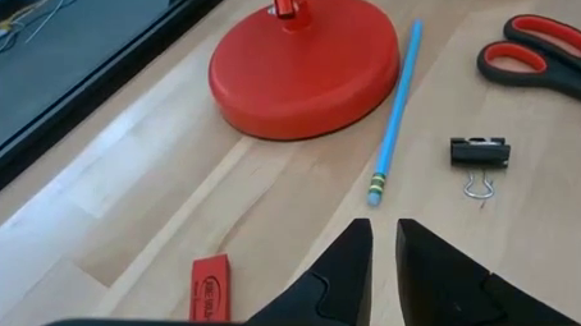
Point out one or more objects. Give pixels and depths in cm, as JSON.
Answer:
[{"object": "blue pencil", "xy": [393, 113], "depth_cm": 27.4}, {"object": "black clip", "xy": [480, 154], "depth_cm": 23.0}]

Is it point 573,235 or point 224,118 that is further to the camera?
point 224,118

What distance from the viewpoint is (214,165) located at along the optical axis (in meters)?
0.29

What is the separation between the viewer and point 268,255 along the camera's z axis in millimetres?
233

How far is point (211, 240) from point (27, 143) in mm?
182

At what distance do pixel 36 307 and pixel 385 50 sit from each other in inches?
10.51

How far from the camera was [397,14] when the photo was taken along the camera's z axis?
350mm

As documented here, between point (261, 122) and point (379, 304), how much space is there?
14.0cm

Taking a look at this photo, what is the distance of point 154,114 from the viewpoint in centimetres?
33.7

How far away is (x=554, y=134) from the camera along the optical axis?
237mm

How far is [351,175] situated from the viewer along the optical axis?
0.835ft

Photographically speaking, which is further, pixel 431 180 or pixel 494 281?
pixel 431 180

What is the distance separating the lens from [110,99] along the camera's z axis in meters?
0.36

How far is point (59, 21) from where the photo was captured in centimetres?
255.6

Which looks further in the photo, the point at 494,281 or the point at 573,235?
the point at 573,235

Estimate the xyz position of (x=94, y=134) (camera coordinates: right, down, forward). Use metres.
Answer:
(-0.150, -0.022, 0.337)

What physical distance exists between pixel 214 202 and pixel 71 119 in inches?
6.37

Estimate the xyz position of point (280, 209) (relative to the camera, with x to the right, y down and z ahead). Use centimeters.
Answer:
(-0.5, 2.8, 25.1)
